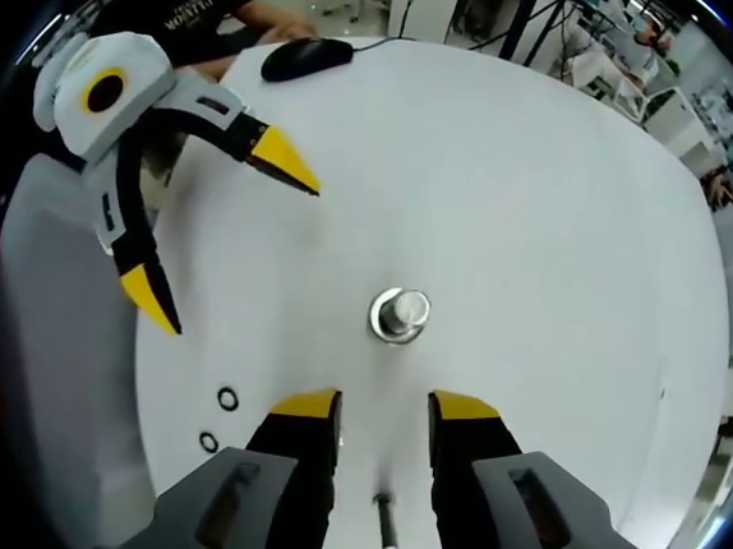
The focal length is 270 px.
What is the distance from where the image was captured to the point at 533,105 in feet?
0.802

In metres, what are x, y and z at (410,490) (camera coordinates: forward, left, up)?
(0.152, -0.032, -0.161)

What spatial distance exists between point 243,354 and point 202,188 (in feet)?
0.504

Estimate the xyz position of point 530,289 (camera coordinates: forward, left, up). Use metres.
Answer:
(0.189, -0.131, -0.012)

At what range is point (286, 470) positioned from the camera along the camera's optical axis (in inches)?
2.15

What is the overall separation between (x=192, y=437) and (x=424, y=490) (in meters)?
0.188

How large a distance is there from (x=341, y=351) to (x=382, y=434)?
6.6 centimetres

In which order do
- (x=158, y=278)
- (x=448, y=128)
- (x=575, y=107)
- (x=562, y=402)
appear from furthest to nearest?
(x=575, y=107) → (x=448, y=128) → (x=562, y=402) → (x=158, y=278)

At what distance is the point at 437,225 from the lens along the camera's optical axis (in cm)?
20.0

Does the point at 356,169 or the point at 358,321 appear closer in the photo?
the point at 358,321

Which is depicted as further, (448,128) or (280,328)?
(448,128)

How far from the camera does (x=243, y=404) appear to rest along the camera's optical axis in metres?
0.166

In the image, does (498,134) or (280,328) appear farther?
(498,134)

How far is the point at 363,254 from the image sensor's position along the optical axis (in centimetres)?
19.4

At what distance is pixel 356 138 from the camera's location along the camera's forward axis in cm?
21.9

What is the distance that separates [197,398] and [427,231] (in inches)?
8.77

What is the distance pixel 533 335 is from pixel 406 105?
0.242 meters

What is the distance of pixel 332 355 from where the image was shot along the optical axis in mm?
177

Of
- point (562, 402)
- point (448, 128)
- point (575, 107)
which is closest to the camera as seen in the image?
point (562, 402)

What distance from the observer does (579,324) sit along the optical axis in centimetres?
18.1

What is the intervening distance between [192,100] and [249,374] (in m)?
0.190

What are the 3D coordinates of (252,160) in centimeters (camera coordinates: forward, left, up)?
(14.1, 6.8, 6.8)

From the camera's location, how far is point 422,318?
0.386 ft
